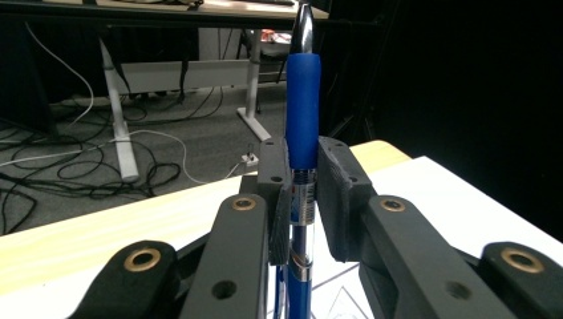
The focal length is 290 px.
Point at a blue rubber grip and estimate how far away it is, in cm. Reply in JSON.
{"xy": [303, 63], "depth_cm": 9.8}
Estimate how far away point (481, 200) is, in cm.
46.5
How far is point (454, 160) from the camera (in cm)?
93.3
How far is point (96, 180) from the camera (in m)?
1.26
